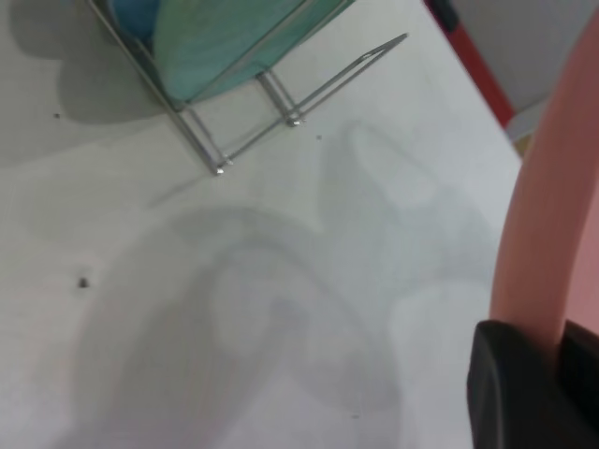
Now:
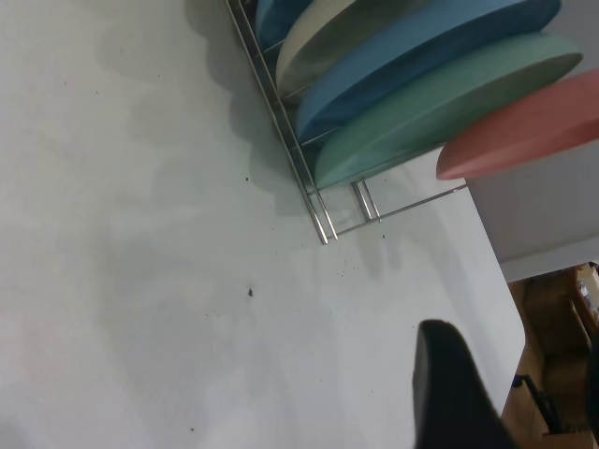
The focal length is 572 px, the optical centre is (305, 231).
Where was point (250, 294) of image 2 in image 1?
[83, 285]
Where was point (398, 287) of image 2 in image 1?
[349, 199]
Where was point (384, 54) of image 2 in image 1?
out of view
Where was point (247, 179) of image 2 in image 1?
[58, 115]
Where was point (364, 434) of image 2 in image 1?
[316, 409]
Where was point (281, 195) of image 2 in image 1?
[128, 125]
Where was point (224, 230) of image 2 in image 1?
[19, 205]
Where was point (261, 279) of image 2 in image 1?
[105, 257]
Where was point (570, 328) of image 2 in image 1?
out of view
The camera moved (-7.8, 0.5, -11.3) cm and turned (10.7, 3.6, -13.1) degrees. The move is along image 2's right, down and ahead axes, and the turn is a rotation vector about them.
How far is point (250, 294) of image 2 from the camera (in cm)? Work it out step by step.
Same point in image 1: (83, 285)
Lens distortion: small
With the camera's turn undone = (83, 285) rotated by (-10.7, -3.6, 13.1) degrees = (14, 338)
Shift in x = 14 − 250 = -236 px
Pixels from centre = 14 − 305 = -291 px
Depth = (focal length × move right − pixels from centre × move ahead) ÷ shift = (572 × (-7.8) − (-291) × (-11.3)) ÷ (-236) = (-4461.6 − 3288.3) ÷ (-236) = -7749.9 ÷ (-236) = 32.8 cm
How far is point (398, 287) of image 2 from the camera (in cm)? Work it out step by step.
Same point in image 1: (349, 199)
Lens distortion: small
With the camera's turn undone = (349, 199) rotated by (-10.7, -3.6, 13.1) degrees = (307, 312)
Shift in x = 307 − 398 = -91 px
Pixels from centre = 307 − 305 = 2 px
Depth = (focal length × move right − pixels from centre × move ahead) ÷ shift = (572 × (-7.8) − 2 × (-11.3)) ÷ (-91) = (-4461.6 − (-22.6)) ÷ (-91) = -4439 ÷ (-91) = 48.8 cm
